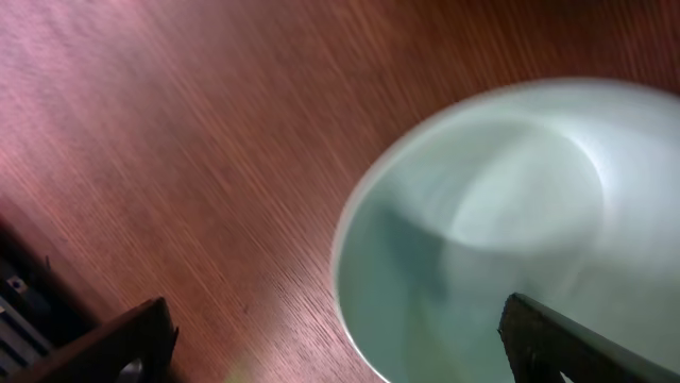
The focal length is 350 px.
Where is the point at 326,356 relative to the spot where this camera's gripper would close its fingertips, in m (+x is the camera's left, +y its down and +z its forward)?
(0.007, 0.056, 0.092)

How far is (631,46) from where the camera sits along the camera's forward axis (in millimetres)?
116

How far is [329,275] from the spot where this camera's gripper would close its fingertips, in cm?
7.2

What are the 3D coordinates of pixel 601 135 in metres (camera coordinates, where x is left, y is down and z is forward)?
(-0.096, -0.021, 0.126)

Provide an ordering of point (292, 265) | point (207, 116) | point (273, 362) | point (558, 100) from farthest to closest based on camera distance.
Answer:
point (273, 362)
point (292, 265)
point (207, 116)
point (558, 100)

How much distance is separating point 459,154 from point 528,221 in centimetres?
4.2

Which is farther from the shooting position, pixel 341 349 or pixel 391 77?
pixel 341 349

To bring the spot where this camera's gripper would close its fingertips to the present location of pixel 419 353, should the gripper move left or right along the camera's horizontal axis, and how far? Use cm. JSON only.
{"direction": "right", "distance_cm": 3.6}

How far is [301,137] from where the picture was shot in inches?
5.66

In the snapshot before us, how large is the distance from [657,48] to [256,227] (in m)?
0.167

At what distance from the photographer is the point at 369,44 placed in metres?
0.127

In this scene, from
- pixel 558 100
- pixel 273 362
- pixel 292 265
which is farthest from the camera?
pixel 273 362

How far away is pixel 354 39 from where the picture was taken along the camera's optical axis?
12.7 cm

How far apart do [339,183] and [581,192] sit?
0.097 metres

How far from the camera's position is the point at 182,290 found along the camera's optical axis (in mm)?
184

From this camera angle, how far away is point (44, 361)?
6.2 cm

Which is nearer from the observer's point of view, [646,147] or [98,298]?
[646,147]

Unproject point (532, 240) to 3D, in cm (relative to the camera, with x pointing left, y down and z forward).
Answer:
(-8.1, 2.1, 14.6)

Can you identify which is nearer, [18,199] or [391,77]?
[391,77]

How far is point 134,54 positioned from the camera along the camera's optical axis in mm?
140

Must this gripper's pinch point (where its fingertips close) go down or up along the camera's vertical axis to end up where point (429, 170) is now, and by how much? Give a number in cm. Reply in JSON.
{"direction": "up", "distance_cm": 4.2}

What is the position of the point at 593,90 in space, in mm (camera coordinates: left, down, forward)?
(-90, -36, 122)

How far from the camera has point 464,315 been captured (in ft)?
0.529

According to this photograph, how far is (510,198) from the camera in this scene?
14.0 cm

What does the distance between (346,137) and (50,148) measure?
14.2 centimetres

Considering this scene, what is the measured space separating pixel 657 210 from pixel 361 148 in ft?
0.384

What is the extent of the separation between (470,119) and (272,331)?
0.145 meters
